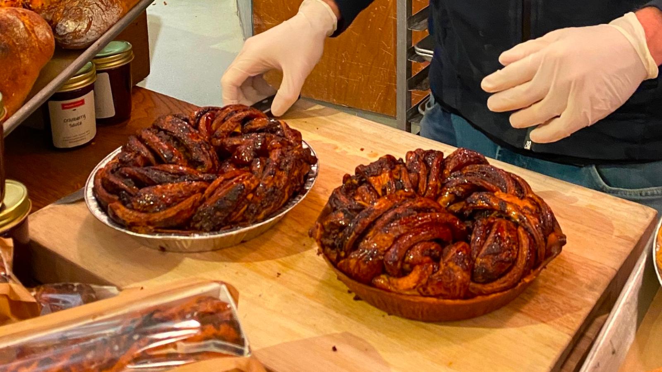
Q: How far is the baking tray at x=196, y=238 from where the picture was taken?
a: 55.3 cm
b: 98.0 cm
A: b: 98.0 cm
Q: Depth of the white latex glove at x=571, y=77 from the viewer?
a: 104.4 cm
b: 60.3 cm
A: a: 104.4 cm
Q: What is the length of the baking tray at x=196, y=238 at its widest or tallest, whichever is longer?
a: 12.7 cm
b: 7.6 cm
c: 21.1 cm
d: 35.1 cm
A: c: 21.1 cm
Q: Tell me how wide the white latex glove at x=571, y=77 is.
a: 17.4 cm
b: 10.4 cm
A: b: 10.4 cm
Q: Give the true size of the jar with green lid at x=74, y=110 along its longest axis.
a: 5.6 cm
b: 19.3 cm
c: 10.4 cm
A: c: 10.4 cm
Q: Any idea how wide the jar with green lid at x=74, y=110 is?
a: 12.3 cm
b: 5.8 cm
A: b: 5.8 cm
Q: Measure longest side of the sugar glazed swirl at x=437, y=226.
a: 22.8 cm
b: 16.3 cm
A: a: 22.8 cm
